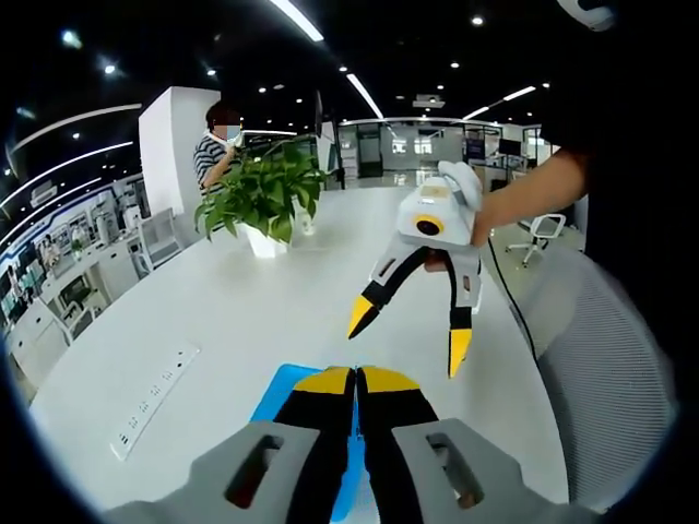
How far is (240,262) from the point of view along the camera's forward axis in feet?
2.229

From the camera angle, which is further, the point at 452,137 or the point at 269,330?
the point at 452,137

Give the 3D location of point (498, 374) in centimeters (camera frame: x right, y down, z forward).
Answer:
(20.4, 15.9, 24.9)

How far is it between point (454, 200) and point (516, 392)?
264mm

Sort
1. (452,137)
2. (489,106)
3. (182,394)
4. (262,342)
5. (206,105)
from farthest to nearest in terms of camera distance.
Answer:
(452,137), (489,106), (206,105), (262,342), (182,394)

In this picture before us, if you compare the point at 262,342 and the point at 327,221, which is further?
the point at 327,221

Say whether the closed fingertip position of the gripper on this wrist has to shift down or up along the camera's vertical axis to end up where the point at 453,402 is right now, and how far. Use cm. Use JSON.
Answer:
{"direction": "down", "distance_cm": 11.8}

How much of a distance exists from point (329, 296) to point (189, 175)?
3.040 metres

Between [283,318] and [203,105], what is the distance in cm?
366.4

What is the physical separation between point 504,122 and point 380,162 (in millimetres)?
3698

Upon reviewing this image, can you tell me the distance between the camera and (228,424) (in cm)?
21.4

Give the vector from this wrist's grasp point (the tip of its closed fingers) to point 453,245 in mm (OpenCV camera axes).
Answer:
(97, -76, 100)

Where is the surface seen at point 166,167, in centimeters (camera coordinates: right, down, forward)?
(-244.3, -123.5, 206.9)

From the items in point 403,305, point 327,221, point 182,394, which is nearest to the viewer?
point 182,394

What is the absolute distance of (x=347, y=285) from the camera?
1.676ft

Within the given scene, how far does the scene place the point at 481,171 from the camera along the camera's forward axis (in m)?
4.329

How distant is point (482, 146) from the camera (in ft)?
15.463

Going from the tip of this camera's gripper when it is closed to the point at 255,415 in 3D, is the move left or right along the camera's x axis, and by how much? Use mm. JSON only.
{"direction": "left", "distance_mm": 108}

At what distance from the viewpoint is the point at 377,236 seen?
767 millimetres

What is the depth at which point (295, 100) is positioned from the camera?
4013mm

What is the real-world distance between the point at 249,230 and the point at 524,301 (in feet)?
2.404

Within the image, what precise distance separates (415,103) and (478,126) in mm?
1780

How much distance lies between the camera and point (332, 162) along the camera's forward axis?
1.811m

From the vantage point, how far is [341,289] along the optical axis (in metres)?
0.496

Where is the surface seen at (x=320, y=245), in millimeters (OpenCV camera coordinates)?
(-108, -55, 742)

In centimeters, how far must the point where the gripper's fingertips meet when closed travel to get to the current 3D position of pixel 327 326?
28.6

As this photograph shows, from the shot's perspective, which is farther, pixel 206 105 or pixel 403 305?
pixel 206 105
